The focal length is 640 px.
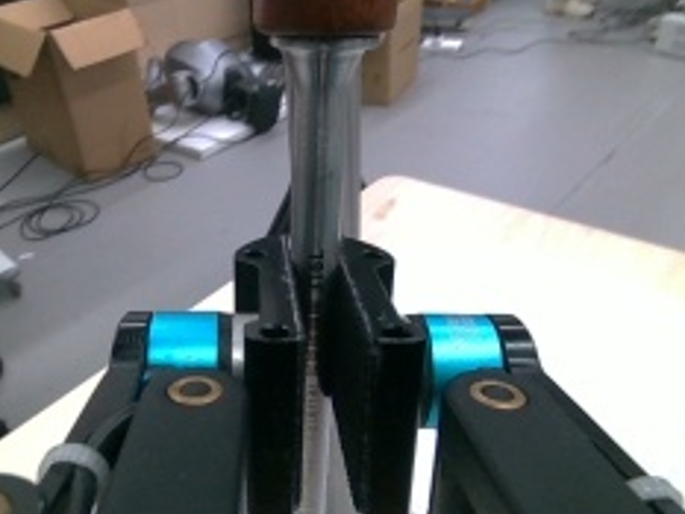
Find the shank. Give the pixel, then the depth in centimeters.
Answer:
[327, 174], 9.9 centimeters

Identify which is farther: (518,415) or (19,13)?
(19,13)

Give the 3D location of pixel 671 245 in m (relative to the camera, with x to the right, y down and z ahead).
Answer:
(0.834, -0.030, 1.778)

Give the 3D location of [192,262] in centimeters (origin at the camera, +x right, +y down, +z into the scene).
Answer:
(-40.5, 1.6, 167.9)

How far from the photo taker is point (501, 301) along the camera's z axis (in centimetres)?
50.8

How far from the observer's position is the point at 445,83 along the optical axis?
111.64 inches

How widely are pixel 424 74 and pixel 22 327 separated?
2115 mm

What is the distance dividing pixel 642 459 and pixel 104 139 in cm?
200.3

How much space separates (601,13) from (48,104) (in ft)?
9.921

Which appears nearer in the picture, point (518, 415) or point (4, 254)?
point (518, 415)

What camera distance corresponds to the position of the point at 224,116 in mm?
2433

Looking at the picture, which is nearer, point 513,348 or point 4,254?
point 513,348

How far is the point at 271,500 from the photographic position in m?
0.083

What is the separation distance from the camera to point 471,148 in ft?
7.514

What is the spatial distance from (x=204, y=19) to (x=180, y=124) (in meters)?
0.817

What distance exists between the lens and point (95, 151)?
6.733 ft

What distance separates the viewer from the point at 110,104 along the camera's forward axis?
2020 millimetres

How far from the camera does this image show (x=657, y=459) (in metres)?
0.385
